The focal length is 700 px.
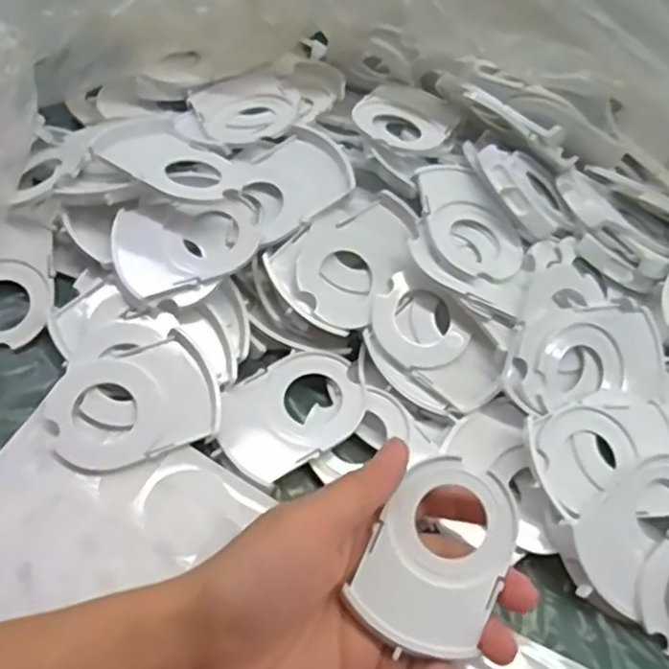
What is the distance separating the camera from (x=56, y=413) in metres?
0.334

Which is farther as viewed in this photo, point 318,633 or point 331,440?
point 331,440

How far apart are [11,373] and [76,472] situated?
0.234 feet

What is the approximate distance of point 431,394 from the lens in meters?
0.362

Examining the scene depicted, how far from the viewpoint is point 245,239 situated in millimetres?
366

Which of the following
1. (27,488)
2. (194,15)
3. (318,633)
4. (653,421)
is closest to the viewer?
(318,633)

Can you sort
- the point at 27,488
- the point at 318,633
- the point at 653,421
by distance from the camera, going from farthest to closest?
the point at 653,421 → the point at 27,488 → the point at 318,633

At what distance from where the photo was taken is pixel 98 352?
35.0cm

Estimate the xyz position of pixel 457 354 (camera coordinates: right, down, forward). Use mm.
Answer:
(64, 10, 364)

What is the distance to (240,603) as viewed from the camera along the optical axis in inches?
9.76

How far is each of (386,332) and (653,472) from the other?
0.473ft

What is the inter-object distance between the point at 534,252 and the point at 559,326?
0.151 feet

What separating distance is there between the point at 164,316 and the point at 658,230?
29.4 cm

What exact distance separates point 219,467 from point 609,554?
18.5cm

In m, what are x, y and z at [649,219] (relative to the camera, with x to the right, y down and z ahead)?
(0.190, -0.070, 0.424)

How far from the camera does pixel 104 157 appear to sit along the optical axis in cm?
37.1

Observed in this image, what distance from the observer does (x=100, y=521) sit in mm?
314

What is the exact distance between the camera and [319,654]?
0.278 meters

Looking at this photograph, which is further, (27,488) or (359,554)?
(27,488)

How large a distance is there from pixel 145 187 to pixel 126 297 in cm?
6.3

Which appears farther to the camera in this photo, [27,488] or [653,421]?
[653,421]

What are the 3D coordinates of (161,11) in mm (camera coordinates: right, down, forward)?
(-101, -189, 411)

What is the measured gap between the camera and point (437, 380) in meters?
0.360
